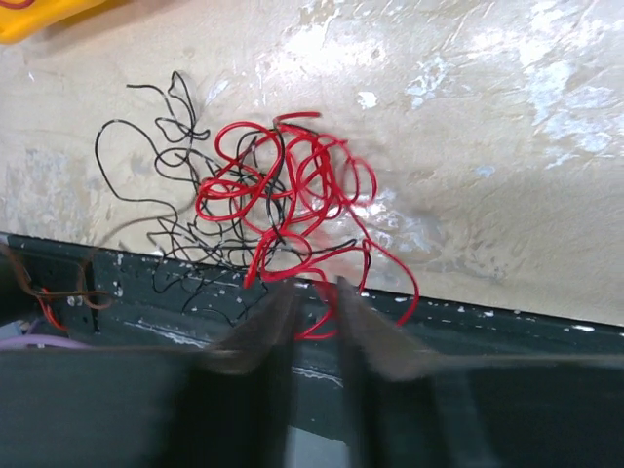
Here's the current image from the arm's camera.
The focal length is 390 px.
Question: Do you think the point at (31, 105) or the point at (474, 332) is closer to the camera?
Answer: The point at (474, 332).

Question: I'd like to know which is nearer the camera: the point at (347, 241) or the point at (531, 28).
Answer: The point at (531, 28).

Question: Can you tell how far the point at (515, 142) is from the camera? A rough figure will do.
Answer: 18 centimeters.

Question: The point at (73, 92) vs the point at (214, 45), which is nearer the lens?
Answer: The point at (214, 45).

